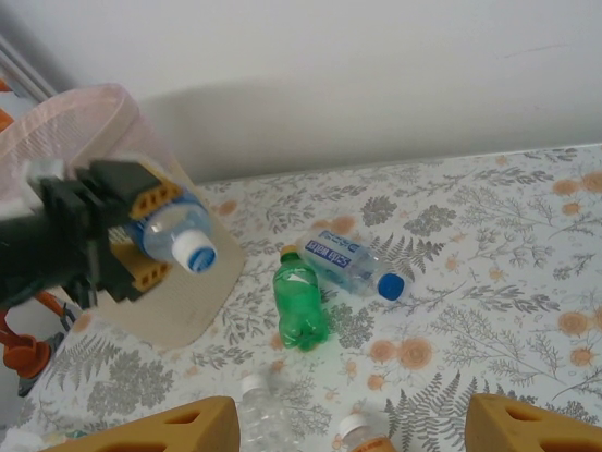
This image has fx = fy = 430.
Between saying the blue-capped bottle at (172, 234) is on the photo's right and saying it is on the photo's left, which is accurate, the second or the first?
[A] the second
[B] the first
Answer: [A]
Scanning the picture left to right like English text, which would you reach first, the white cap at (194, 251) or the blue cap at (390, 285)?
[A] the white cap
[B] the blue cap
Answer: [A]
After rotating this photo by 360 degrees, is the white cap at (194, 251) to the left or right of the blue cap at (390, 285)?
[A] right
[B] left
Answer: [B]
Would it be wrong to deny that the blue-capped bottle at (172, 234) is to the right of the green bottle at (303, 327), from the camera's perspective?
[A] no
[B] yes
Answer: [A]
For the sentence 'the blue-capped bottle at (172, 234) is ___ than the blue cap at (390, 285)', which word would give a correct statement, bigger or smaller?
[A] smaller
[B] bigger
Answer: [B]
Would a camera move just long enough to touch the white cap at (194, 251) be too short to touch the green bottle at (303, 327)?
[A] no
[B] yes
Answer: [B]
